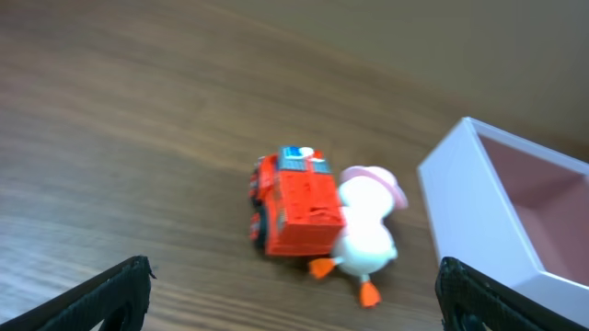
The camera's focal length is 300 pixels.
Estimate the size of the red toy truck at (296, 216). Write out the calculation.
Physical span ≈ 8.3 cm
Endpoints: (296, 147), (296, 255)
Span in pixels = 255 - 147 = 108 px
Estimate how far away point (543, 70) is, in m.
0.576
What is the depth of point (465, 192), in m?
0.297
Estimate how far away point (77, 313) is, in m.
0.065
